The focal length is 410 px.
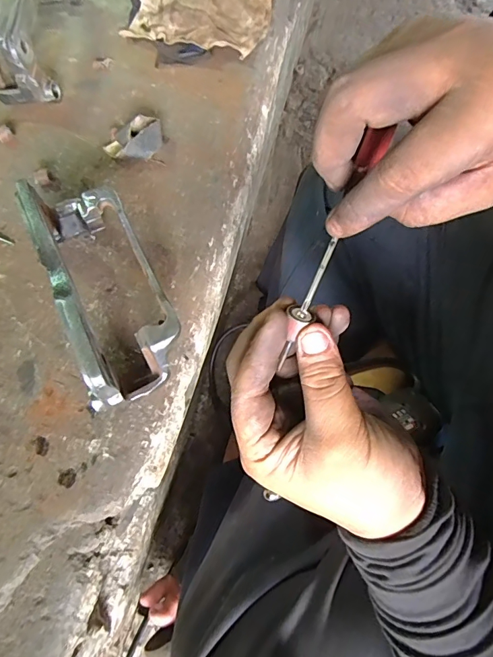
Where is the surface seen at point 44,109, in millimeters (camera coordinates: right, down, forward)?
(-219, -238, 438)

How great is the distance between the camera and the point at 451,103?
139mm

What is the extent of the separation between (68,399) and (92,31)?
1.426ft

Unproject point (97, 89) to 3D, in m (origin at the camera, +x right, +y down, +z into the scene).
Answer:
(-0.164, -0.264, 0.444)

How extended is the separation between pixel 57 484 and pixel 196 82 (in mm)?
417

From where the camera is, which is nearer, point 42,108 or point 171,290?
point 171,290

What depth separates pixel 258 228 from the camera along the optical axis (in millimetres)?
644

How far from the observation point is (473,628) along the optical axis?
0.645ft

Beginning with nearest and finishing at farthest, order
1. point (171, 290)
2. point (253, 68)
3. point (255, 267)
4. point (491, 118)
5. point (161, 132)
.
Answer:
point (491, 118), point (171, 290), point (161, 132), point (253, 68), point (255, 267)

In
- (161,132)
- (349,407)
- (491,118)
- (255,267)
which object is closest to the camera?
(491,118)

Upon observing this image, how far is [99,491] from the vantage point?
309 mm

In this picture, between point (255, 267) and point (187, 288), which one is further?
point (255, 267)

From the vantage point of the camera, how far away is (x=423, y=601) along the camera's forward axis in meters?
0.195

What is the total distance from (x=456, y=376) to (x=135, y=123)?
394 mm

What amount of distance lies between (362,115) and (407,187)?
0.031 meters

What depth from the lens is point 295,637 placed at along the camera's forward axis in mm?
259

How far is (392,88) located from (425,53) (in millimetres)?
17

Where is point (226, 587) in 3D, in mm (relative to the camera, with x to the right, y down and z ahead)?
(-14, 184, 300)

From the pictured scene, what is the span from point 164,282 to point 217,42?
0.932ft

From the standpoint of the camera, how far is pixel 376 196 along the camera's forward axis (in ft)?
0.513

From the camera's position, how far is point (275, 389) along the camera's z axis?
22.1cm

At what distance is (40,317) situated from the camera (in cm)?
35.8

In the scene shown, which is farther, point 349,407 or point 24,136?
point 24,136
